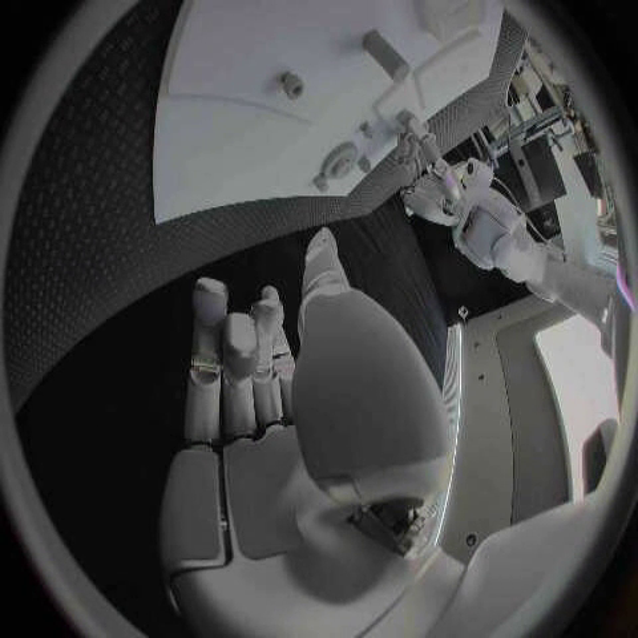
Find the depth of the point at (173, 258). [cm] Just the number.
19.7

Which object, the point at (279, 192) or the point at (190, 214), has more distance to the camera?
point at (279, 192)

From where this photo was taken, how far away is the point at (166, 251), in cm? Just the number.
17.6

